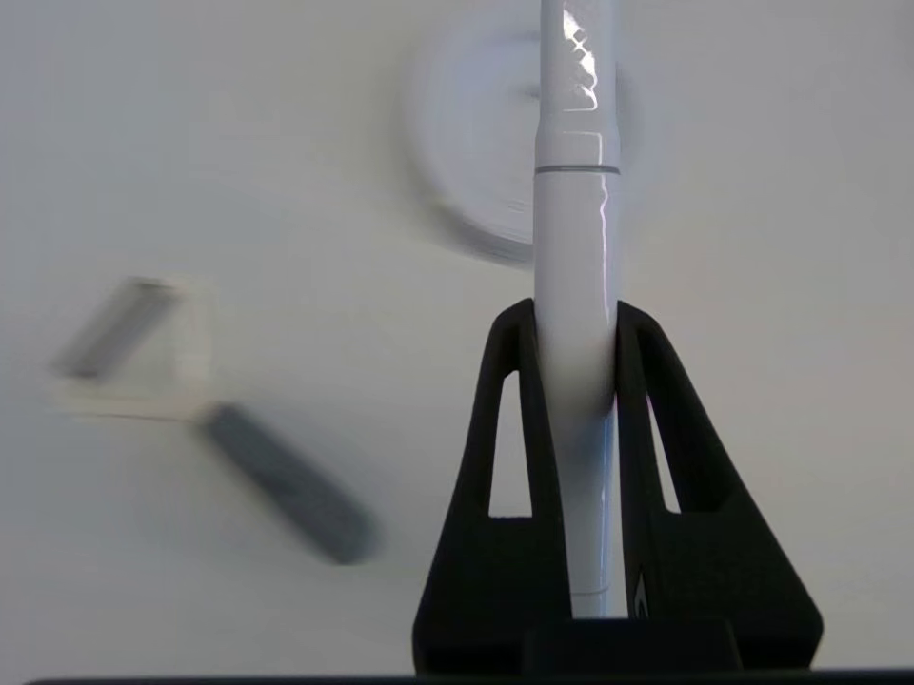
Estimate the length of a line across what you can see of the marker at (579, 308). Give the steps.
Physical size ≈ 1.5 cm
Edges: (535, 308), (616, 308)
Size in the image = 616 − 535 = 81 px
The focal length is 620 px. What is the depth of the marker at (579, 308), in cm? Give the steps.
Distance from the camera = focal length × physical size / size in the image = 620 × 1.5 / 81 = 11.5 cm
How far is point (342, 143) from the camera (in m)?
0.276
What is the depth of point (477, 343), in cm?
27.5
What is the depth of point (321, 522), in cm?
24.1
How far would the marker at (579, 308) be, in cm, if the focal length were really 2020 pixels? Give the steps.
Distance from the camera = focal length × physical size / size in the image = 2020 × 1.5 / 81 = 37.4 cm
